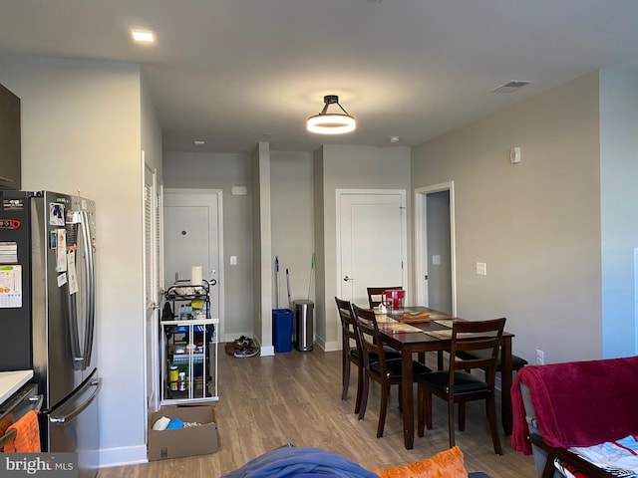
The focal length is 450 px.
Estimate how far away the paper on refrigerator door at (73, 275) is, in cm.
245.0
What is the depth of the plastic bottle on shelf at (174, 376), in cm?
399.0
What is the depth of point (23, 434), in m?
1.859
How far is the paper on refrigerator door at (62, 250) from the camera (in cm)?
233.4
